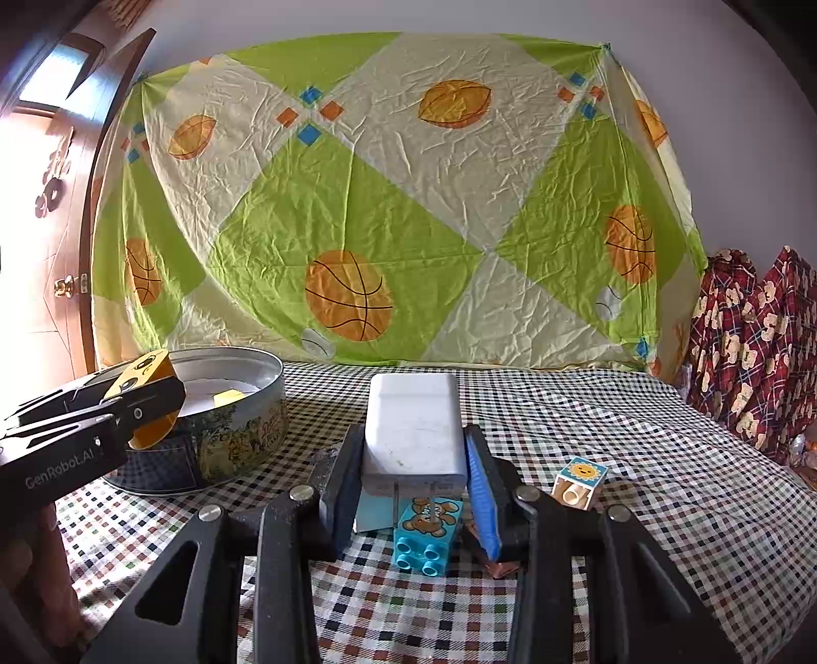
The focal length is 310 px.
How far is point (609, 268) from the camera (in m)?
0.50
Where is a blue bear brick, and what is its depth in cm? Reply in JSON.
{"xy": [427, 528], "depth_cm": 15.4}
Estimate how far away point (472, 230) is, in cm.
50.2
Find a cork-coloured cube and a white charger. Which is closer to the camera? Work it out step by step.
Cork-coloured cube: pixel (577, 485), depth ≈ 19.0 cm
White charger: pixel (415, 446), depth ≈ 10.8 cm
Compare the depths: 10.8 < 19.0
Closer to the camera: white charger
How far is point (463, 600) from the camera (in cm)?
13.0
